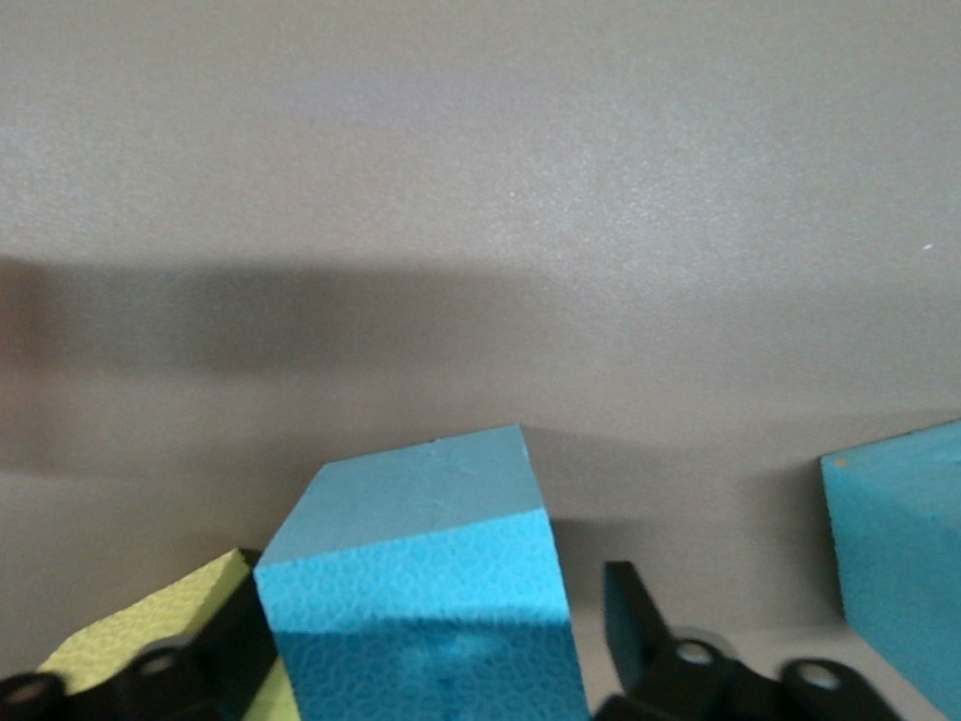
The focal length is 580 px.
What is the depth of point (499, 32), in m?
0.15
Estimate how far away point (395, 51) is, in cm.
14.9
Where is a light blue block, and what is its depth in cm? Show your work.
Location: (412, 585)
Edges: (273, 630), (559, 570)
Size in the image = sqrt((559 - 273)**2 + (630 - 570)**2) = 292 px
Actual size ~ 5.6 cm
Depth = focal length * actual size / size in the image = 580 * 5.6 / 292 = 11.1 cm
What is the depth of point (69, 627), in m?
0.17
